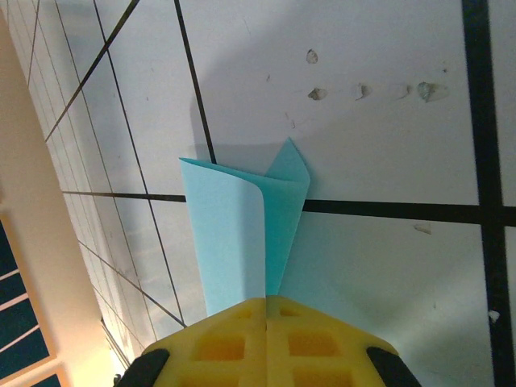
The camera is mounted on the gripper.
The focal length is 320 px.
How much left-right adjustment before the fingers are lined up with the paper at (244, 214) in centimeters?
Left: 0.7 centimetres.
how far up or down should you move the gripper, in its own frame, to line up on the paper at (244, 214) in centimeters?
Up: 1.2 centimetres.
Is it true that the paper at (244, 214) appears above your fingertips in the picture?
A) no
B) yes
B)
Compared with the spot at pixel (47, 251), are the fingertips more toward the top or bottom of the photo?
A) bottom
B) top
A)
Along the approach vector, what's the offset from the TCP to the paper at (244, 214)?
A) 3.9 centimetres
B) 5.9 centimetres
A)
